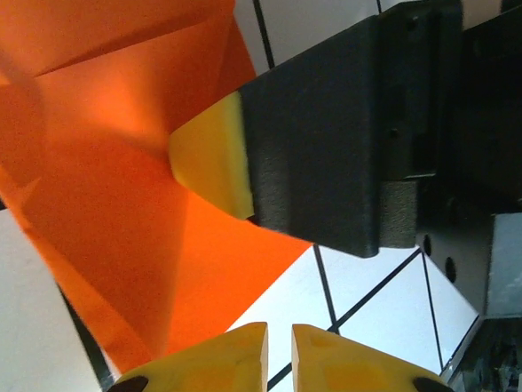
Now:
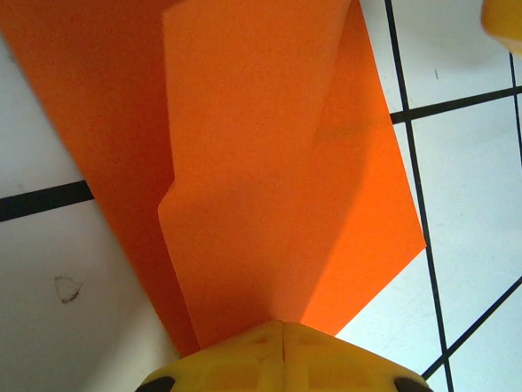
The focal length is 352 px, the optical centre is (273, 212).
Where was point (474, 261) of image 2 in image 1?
hidden
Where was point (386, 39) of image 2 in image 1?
[264, 65]
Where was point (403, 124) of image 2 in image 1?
hidden
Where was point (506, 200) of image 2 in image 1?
hidden
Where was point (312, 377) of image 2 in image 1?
on the gripper
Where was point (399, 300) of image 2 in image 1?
[286, 281]
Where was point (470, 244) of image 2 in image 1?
hidden
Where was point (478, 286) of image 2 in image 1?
[365, 267]
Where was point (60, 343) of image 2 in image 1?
out of view
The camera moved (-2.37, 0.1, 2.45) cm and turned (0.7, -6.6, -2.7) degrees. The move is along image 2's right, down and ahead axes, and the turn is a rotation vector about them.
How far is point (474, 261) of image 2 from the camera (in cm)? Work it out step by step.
Same point in image 1: hidden, so can't triangulate
Estimated depth: about 16.0 cm
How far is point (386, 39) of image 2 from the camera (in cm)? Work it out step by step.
Same point in image 1: (264, 65)
Lens distortion: small
With the camera's turn undone = (264, 65) rotated by (-0.7, 6.6, 2.7) degrees = (311, 70)
Shift in x = 311 - 386 = -75 px
Pixels from centre = 311 - 273 = 38 px
Depth = (focal length * move right - pixels from centre * move ahead) / shift = (352 * (-2.37) - 38 * 2.45) / (-75) = (-834.24 - 93.1) / (-75) = -927.34 / (-75) = 12.4 cm
